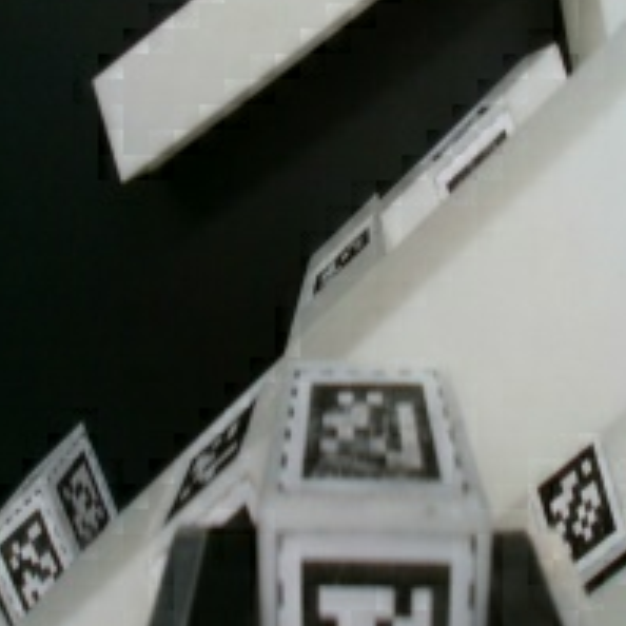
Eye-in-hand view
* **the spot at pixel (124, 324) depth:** 8 in
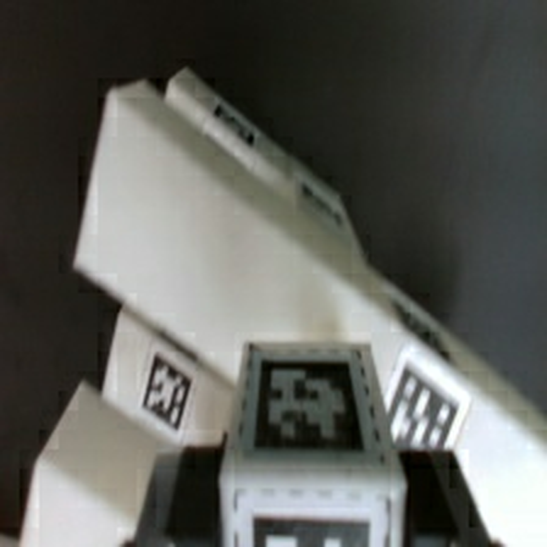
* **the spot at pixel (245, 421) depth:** 3 in
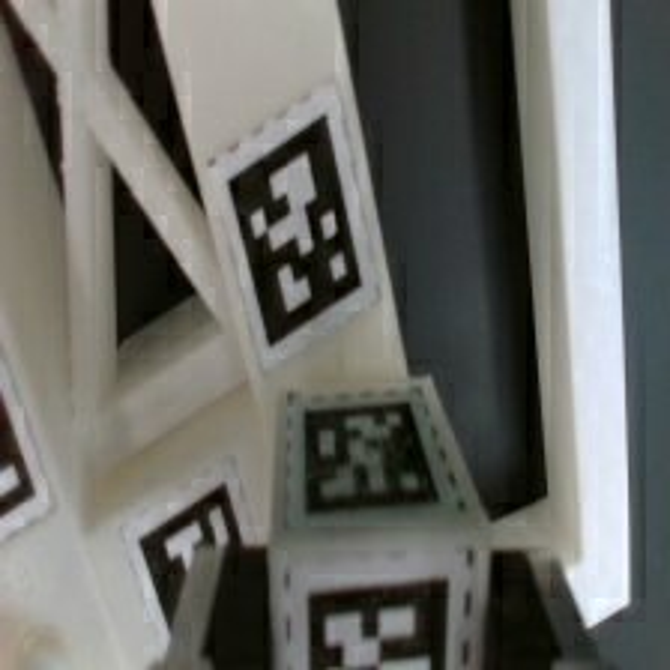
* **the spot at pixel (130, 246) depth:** 7 in
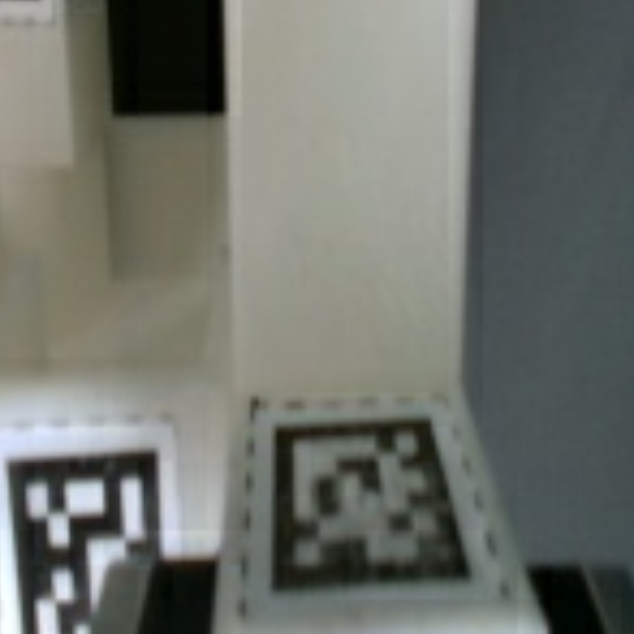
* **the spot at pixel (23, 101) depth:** 5 in
